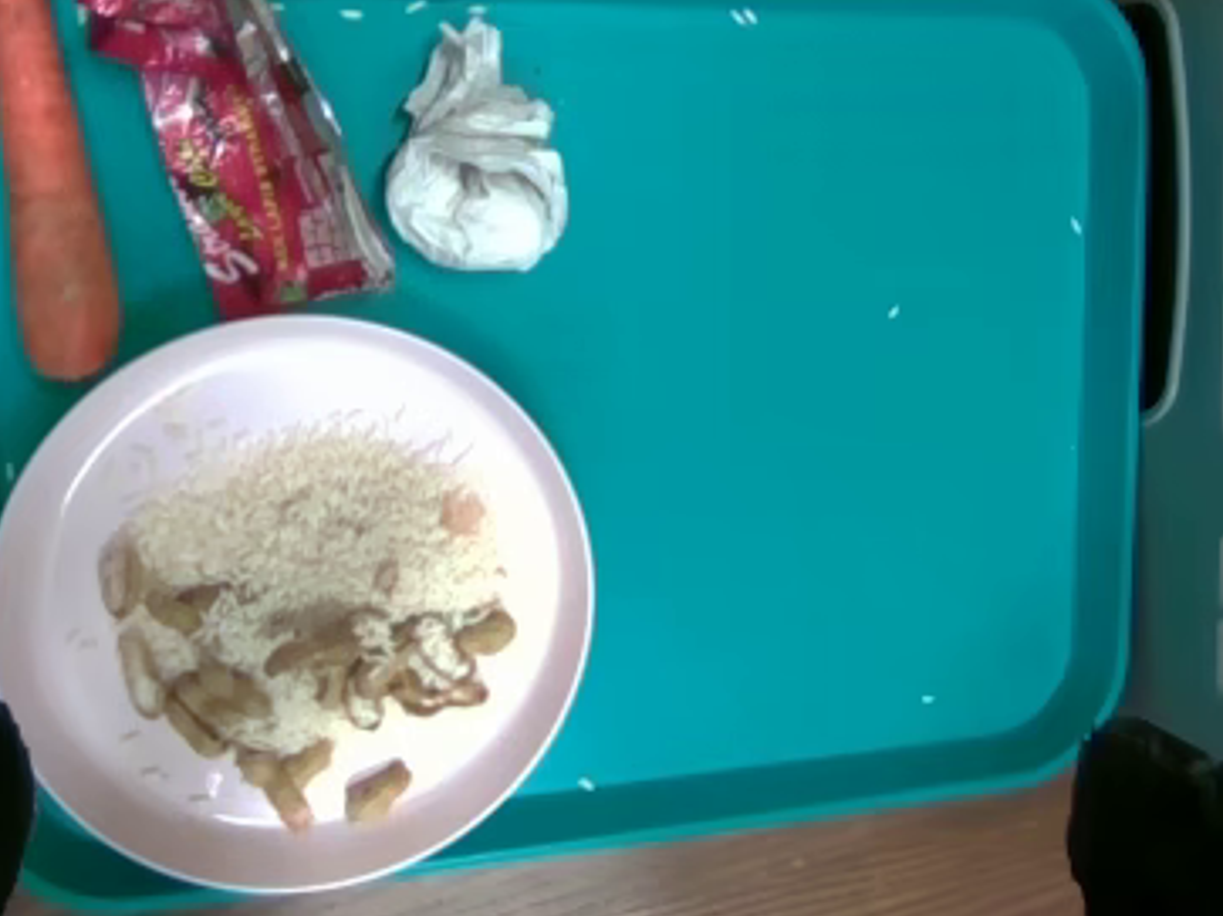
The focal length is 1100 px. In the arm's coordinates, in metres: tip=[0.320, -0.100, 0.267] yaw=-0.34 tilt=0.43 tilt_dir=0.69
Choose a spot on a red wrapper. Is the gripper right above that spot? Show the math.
Red wrapper: pixel (292, 248)
Going straight down, the gripper lands at: (357, 405)
Error right in the picture ≈ -0.020 m
Error up in the picture ≈ 0.049 m
Picture right, in the arm's axes = (cos(yaw), sin(yaw)) = (cos(-0.34), sin(-0.34)) = (0.943, -0.333)
Picture up, in the arm's axes = (-sin(yaw), cos(yaw)) = (0.333, 0.943)
Move = error right · picture right + error up · picture up = -0.020 · (0.943, -0.333) + 0.049 · (0.333, 0.943) = (-0.003, 0.053) m
New position = tip + move = (0.320, -0.100) + (-0.003, 0.053) = (0.317, -0.047) m
Length of the move = √((-0.003)² + 0.053²) = 0.053 m
Lined up (within 0.02 m)? 0.053 ≥ 0.02, so no
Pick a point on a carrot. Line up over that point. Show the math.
Carrot: pixel (59, 234)
Going straight down, the gripper lands at: (357, 405)
Error right in the picture ≈ -0.084 m
Error up in the picture ≈ 0.052 m
Picture right, in the arm's axes = (cos(yaw), sin(yaw)) = (cos(-0.34), sin(-0.34)) = (0.943, -0.333)
Picture up, in the arm's axes = (-sin(yaw), cos(yaw)) = (0.333, 0.943)
Move = error right · picture right + error up · picture up = -0.084 · (0.943, -0.333) + 0.052 · (0.333, 0.943) = (-0.062, 0.077) m
New position = tip + move = (0.320, -0.100) + (-0.062, 0.077) = (0.258, -0.023) m
Length of the move = √((-0.062)² + 0.077²) = 0.099 m
Already lined up (within 0.02 m)? 0.099 ≥ 0.02, so no
